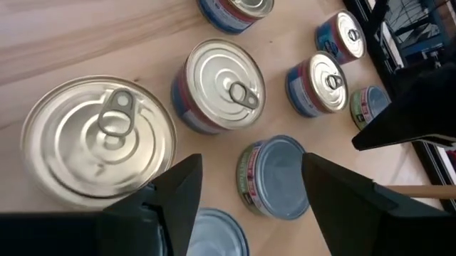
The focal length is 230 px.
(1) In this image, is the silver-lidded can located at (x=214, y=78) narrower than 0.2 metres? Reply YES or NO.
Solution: YES
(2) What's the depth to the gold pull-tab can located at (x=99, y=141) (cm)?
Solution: 14.5 centimetres from the camera.
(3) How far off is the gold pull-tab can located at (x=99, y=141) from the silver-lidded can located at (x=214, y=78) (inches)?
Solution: I'd say 4.2 inches.
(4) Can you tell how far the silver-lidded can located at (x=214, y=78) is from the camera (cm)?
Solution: Maybe 20.6 centimetres.
